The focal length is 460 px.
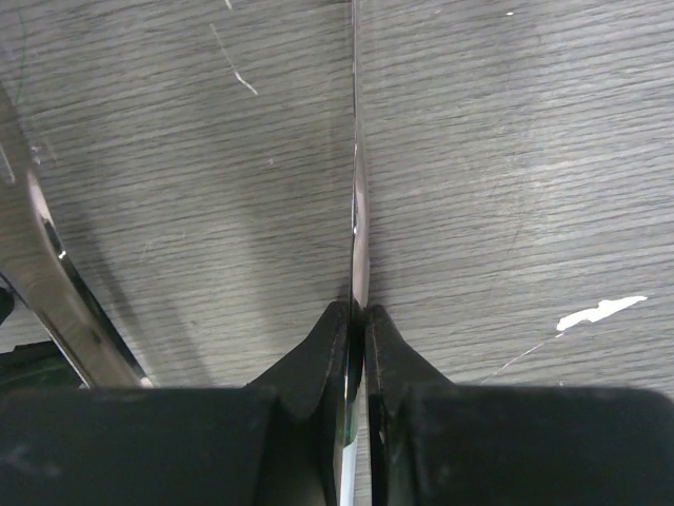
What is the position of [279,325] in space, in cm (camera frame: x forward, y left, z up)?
(15.5, 1.9, -2.4)

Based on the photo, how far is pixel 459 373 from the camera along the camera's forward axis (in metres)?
0.157

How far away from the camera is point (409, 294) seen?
0.147 m

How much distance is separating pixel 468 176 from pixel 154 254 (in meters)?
0.101

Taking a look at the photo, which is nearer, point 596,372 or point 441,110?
point 441,110

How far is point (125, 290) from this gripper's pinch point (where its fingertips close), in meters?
0.076

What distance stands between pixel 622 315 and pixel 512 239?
0.048m

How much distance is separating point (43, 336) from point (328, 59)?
0.136 metres

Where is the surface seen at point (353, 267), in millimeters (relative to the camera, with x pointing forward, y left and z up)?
(145, -6, -5)

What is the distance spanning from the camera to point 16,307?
0.526ft

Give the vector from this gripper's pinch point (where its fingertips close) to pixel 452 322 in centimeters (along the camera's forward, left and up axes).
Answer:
(0.1, -3.3, -0.3)

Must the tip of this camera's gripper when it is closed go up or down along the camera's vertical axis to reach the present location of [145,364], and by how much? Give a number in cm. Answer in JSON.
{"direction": "down", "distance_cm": 2.0}

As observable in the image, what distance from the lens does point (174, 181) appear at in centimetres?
13.9

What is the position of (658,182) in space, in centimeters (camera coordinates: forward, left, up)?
(12.7, -9.4, 2.1)

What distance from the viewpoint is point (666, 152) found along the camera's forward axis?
0.124 m

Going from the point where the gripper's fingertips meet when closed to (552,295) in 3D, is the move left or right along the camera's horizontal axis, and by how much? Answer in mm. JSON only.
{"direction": "right", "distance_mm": 64}

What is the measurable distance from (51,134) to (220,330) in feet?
0.255

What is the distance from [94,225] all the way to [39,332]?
49 millimetres

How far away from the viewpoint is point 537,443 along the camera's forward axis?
0.031 meters

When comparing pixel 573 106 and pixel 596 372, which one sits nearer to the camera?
pixel 573 106

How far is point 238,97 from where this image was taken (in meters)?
0.129

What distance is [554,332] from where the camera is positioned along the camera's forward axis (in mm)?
148

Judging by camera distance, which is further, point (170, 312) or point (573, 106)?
point (170, 312)

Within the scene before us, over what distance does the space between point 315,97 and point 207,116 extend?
0.031 metres

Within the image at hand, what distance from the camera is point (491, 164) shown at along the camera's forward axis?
5.11 inches
